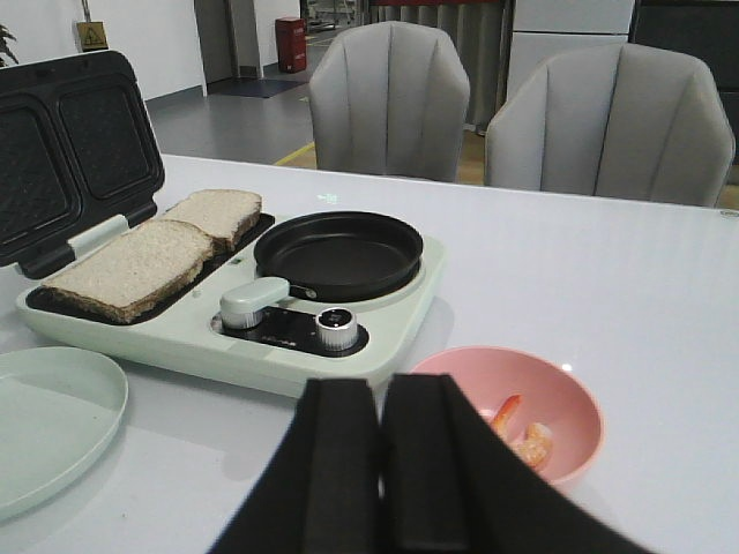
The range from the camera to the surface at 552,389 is 0.42 m.
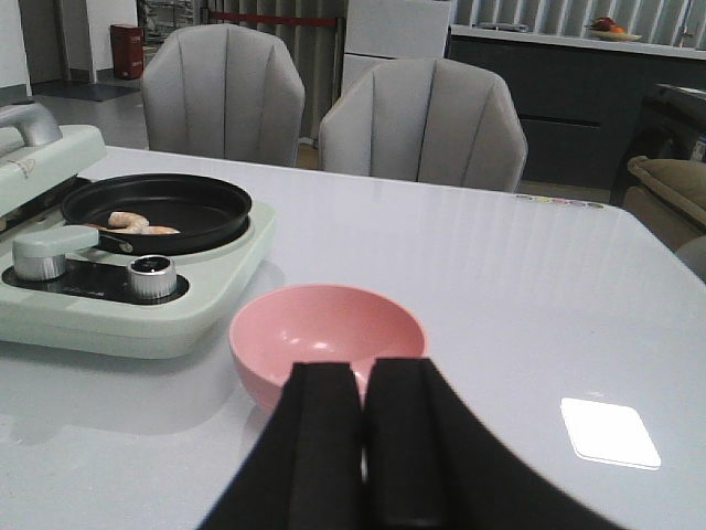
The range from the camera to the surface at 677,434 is 0.39 m.
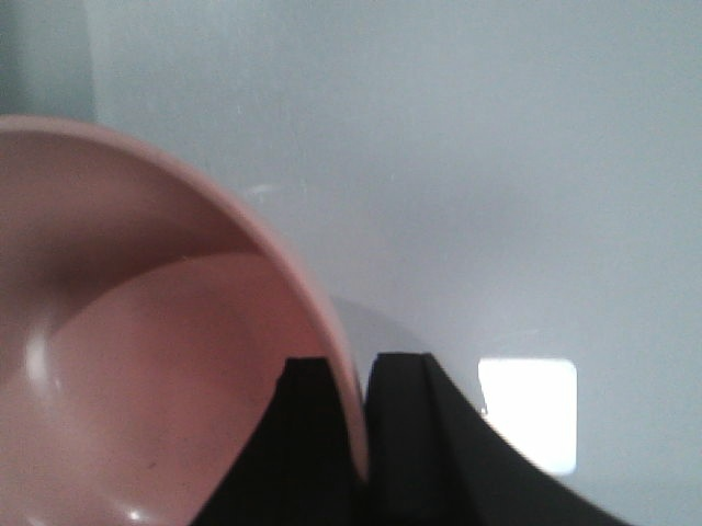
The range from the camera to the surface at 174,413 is 0.16 m.
